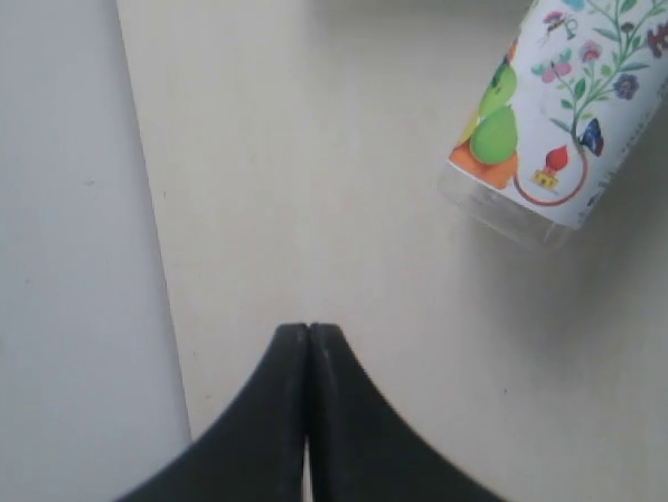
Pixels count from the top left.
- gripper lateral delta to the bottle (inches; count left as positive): -3.9
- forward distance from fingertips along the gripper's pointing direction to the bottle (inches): 4.4
